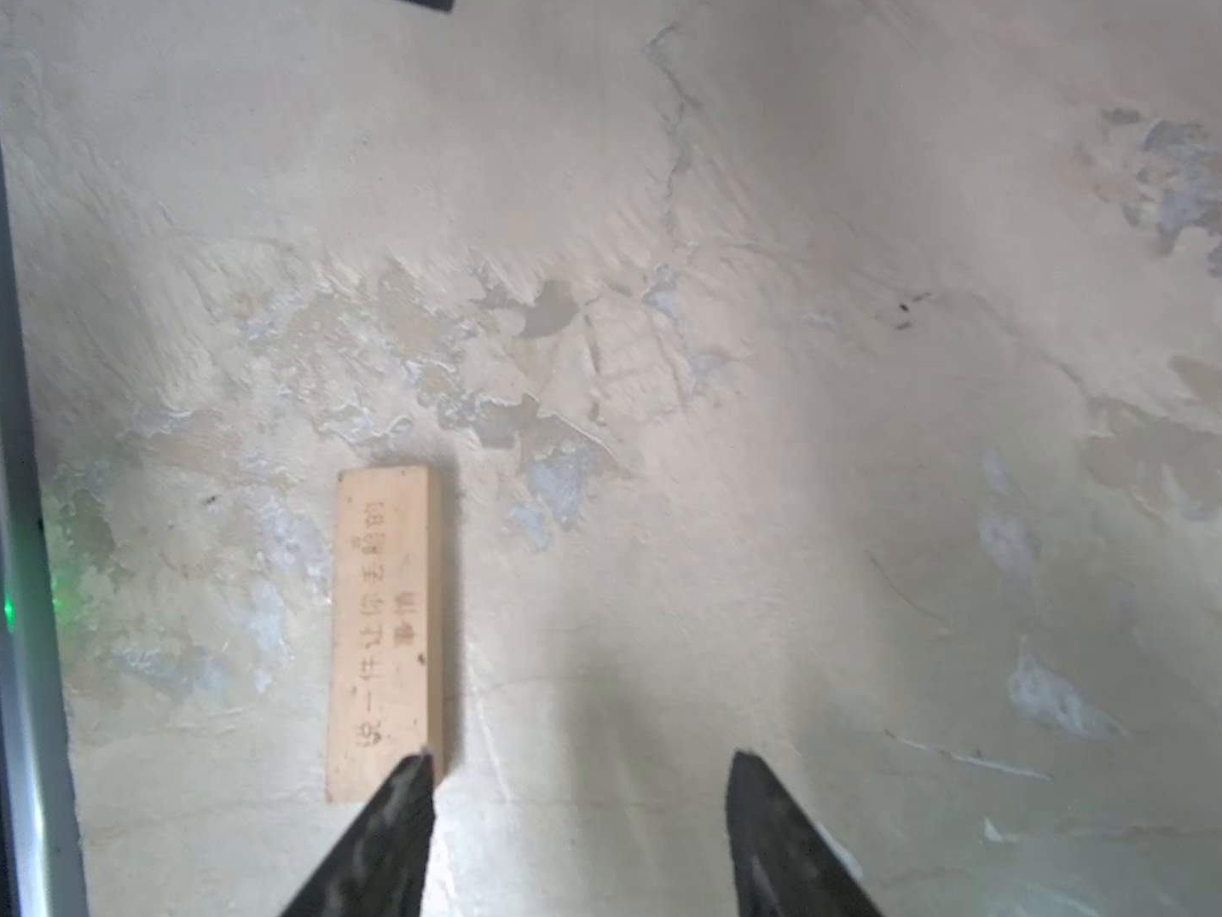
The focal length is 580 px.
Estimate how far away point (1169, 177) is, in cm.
17.6
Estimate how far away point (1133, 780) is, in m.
0.141
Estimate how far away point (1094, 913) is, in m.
0.135
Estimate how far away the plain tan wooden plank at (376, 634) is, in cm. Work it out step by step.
True span: about 2.6 cm
Endpoints: (333, 634), (441, 634)
Apparent span = 441 - 333 = 108 px
Distance from the camera = focal length * true span / apparent span = 580 * 2.6 / 108 = 14.0 cm
